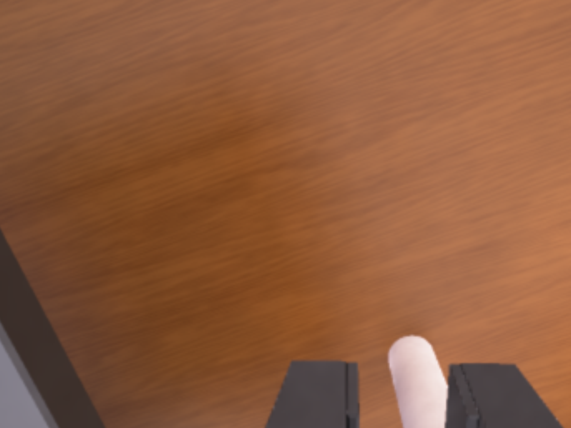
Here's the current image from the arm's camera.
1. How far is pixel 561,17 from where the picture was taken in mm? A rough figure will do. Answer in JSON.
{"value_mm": 938}
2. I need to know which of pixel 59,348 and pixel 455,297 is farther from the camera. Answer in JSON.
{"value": "pixel 455,297"}
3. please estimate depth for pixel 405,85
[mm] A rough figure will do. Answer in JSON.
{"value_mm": 982}
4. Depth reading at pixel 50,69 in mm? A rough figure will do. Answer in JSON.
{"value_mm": 1026}
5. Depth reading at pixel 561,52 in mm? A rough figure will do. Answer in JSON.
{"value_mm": 949}
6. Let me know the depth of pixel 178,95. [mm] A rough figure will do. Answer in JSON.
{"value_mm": 1017}
